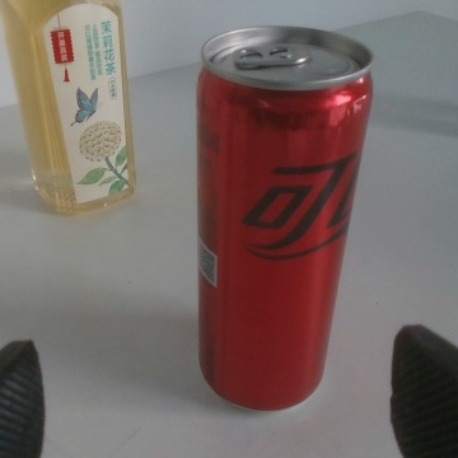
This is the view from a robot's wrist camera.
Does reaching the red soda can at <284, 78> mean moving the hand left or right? Pretty sure it's right.
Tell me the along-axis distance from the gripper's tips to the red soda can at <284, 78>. Roughly 3 in ahead of the tips.
